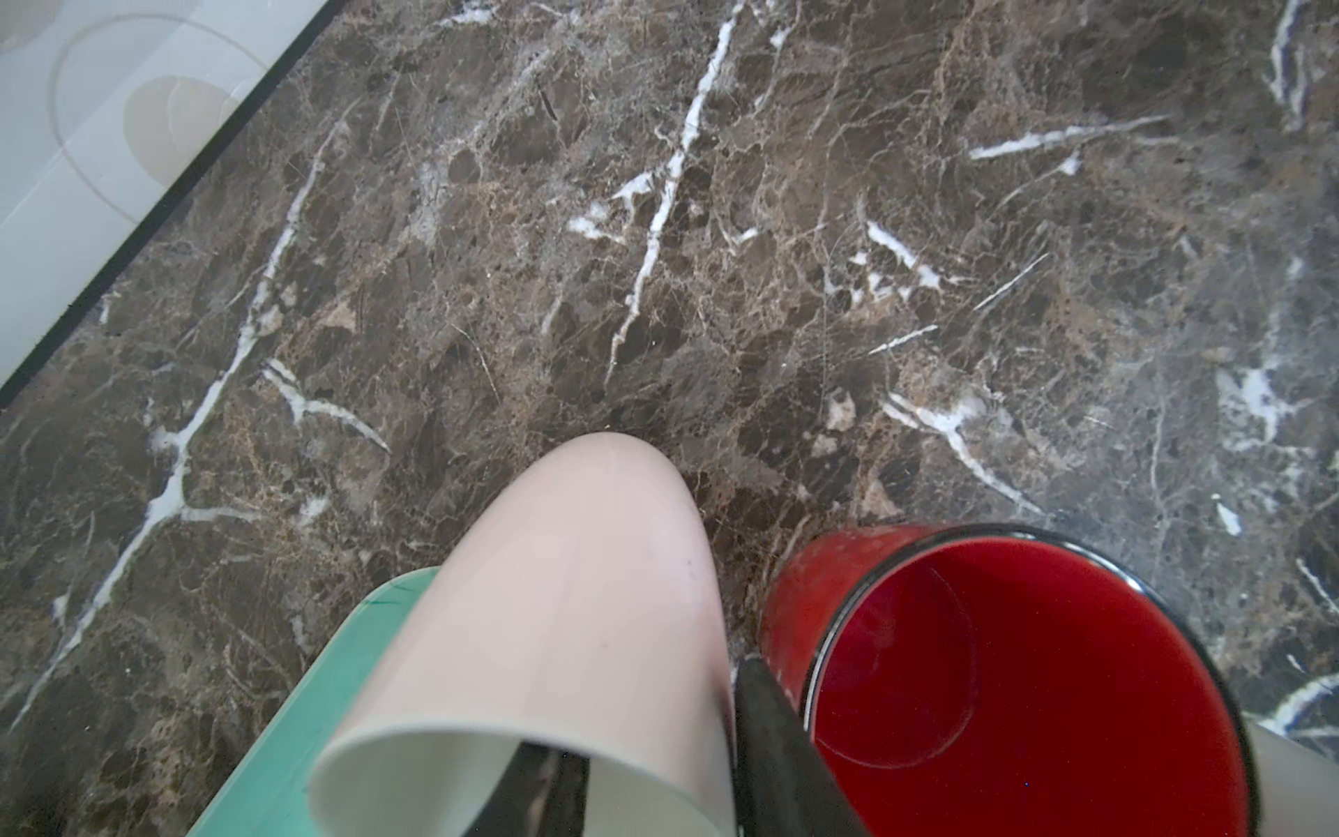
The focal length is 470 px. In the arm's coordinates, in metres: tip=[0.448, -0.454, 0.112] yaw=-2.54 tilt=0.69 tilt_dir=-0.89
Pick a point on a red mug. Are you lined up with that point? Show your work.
Red mug: pixel (1006, 695)
Going straight down, the gripper lands at: (664, 682)
Error right in the image ≈ 0.106 m
Error up in the image ≈ -0.021 m
Image right, in the arm's axes = (cos(yaw), sin(yaw)) = (cos(-2.54), sin(-2.54)) = (-0.824, -0.566)
Image up, in the arm's axes = (-sin(yaw), cos(yaw)) = (0.566, -0.824)
Move = error right × image right + error up × image up = 0.106 × (-0.824, -0.566) + (-0.021) × (0.566, -0.824) = (-0.099, -0.043) m
Target = tip + move = (0.448, -0.454) + (-0.099, -0.043) = (0.349, -0.497) m
Length of the move = √((-0.099)² + (-0.043)²) = 0.108 m
Lined up (within 0.02 m)? 0.108 ≥ 0.02, so no
